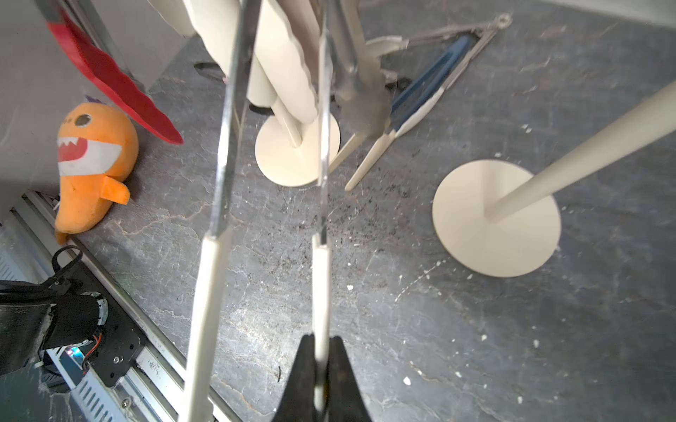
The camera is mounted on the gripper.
Estimate the distance from the camera to pixel (77,57). (Unit: cm) Tell me briefly.
About 12.4 centimeters.

Along the viewing direction, how far away is pixel (264,361) in cm? Answer in a sentence.
It's roughly 30.1 centimeters from the lens.

Which is at less depth: pixel (606,26) or pixel (593,247)? Answer in a sentence.
The closer one is pixel (593,247).

Along the viewing direction, how far away is pixel (379,217) in cm? Answer in a sentence.
I'd estimate 32.2 centimeters.

From where the camera is, is pixel (81,243) the more distant one compared to pixel (302,35)? (yes/no)
yes

Say how far pixel (77,57) is from pixel (606,26). (Unit: cm) Tell me briefly.
Somewhere around 59.2 centimeters.

Give me the direct distance from pixel (593,247) to pixel (379,217). (Unit: cm) Tell me briefly.
Estimated: 24.1 centimeters.

